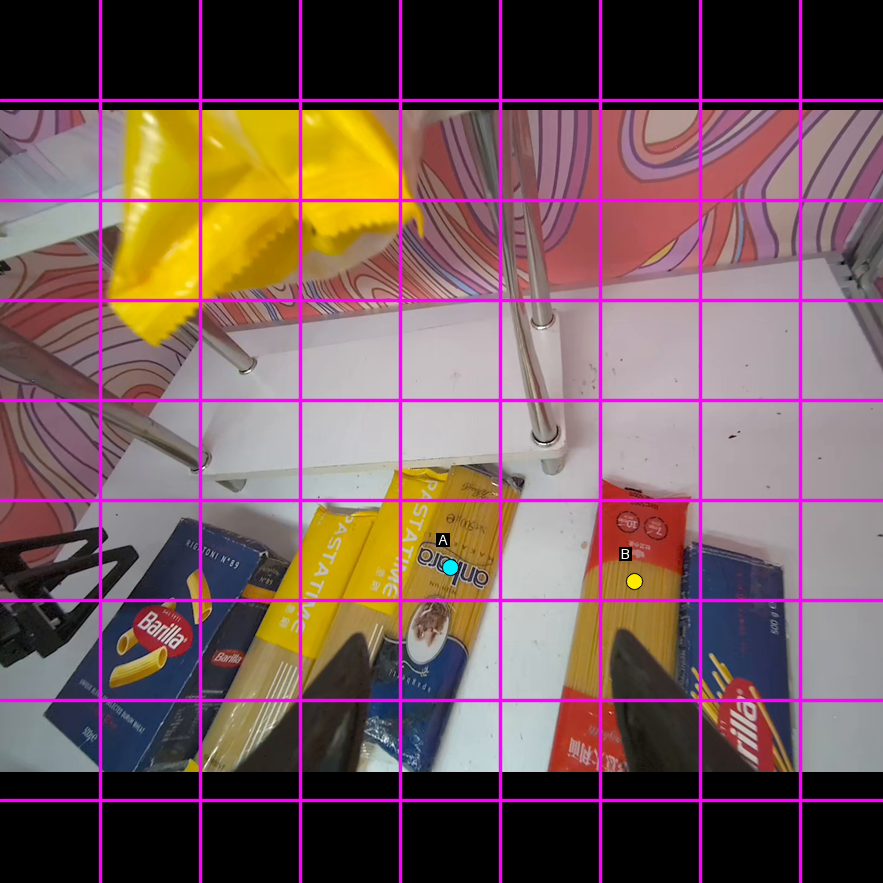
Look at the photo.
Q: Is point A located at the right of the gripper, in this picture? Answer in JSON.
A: {"estimate": false}
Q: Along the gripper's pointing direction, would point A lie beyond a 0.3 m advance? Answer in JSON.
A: {"estimate": false}
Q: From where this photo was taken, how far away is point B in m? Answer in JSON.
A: {"estimate_m": 0.337}
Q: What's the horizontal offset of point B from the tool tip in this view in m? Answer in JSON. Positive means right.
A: {"right_m": 0.141}
